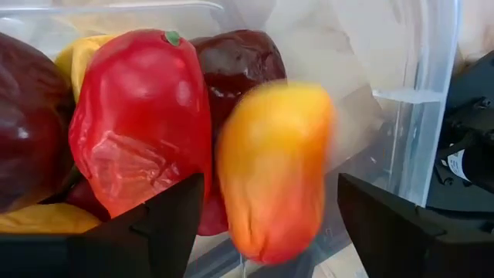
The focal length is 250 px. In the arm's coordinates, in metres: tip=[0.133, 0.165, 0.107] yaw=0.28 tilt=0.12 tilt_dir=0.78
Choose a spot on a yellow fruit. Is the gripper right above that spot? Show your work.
Yellow fruit: pixel (49, 215)
Going straight down, the gripper lands at: (270, 179)
Gap right in the picture ≈ -0.117 m
Gap up in the picture ≈ -0.030 m
Picture right, in the arm's axes = (cos(yaw), sin(yaw)) = (cos(0.28), sin(0.28)) = (0.961, 0.276)
Picture up, in the arm's axes = (-sin(yaw), cos(yaw)) = (-0.276, 0.961)
Move = gap right · picture right + gap up · picture up = -0.117 · (0.961, 0.276) + (-0.030) · (-0.276, 0.961) = (-0.104, -0.061) m
New position = tip + move = (0.133, 0.165) + (-0.104, -0.061) = (0.029, 0.104) m
Length of the move = √((-0.104)² + (-0.061)²) = 0.121 m
Lined up (within 0.02 m)? 0.121 ≥ 0.02, so no
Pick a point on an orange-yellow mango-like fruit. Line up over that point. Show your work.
Orange-yellow mango-like fruit: pixel (272, 146)
Going straight down, the gripper lands at: (270, 179)
Gap right in the picture ≈ 0.001 m
Gap up in the picture ≈ 0.014 m
Picture right, in the arm's axes = (cos(yaw), sin(yaw)) = (cos(0.28), sin(0.28)) = (0.961, 0.276)
Picture up, in the arm's axes = (-sin(yaw), cos(yaw)) = (-0.276, 0.961)
Move = gap right · picture right + gap up · picture up = 0.001 · (0.961, 0.276) + 0.014 · (-0.276, 0.961) = (-0.003, 0.014) m
New position = tip + move = (0.133, 0.165) + (-0.003, 0.014) = (0.130, 0.179) m
Length of the move = √((-0.003)² + 0.014²) = 0.014 m
Lined up before moving (within 0.02 m)? 0.014 < 0.02, so yes
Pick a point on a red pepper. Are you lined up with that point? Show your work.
Red pepper: pixel (140, 134)
Going straight down, the gripper lands at: (270, 179)
Gap right in the picture ≈ -0.054 m
Gap up in the picture ≈ 0.022 m
Picture right, in the arm's axes = (cos(yaw), sin(yaw)) = (cos(0.28), sin(0.28)) = (0.961, 0.276)
Picture up, in the arm's axes = (-sin(yaw), cos(yaw)) = (-0.276, 0.961)
Move = gap right · picture right + gap up · picture up = -0.054 · (0.961, 0.276) + 0.022 · (-0.276, 0.961) = (-0.058, 0.006) m
New position = tip + move = (0.133, 0.165) + (-0.058, 0.006) = (0.075, 0.171) m
Length of the move = √((-0.058)² + 0.006²) = 0.058 m
Lined up (within 0.02 m)? 0.058 ≥ 0.02, so no
